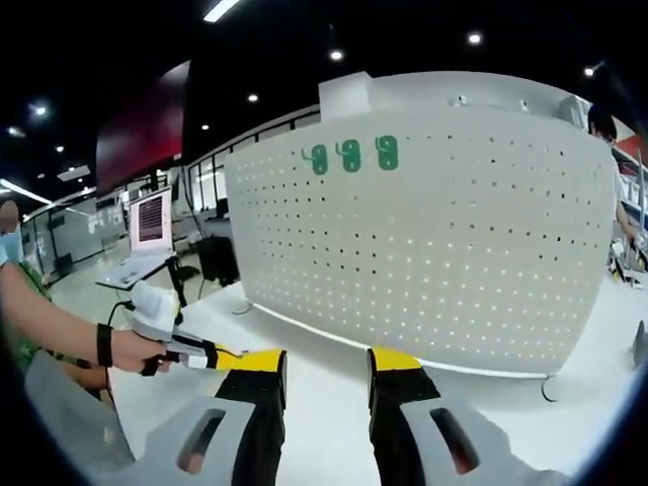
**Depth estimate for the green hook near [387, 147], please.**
23.6 cm

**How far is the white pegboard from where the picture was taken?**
21.2 cm

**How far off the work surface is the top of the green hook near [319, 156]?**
33.1 cm

